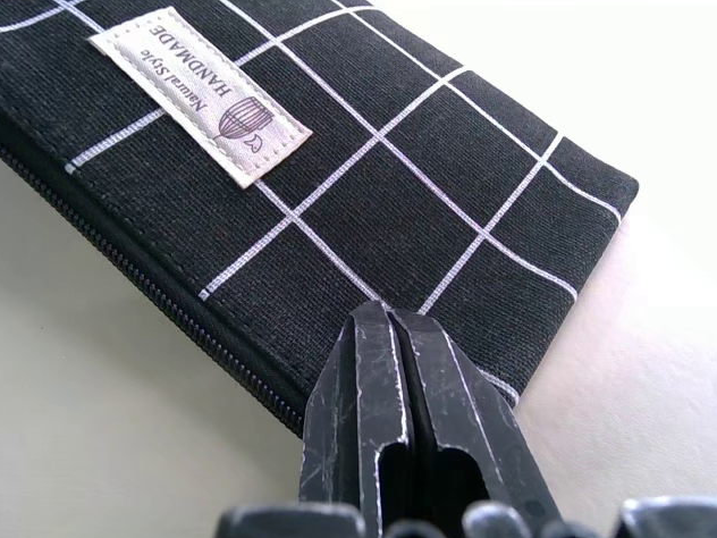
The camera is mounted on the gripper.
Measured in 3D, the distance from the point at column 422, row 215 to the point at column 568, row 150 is 0.062 metres.
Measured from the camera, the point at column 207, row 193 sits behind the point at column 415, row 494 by 0.046 metres.
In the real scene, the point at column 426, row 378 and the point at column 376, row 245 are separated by 0.052 metres, point to point.
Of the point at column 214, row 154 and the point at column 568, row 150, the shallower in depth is the point at column 214, row 154.
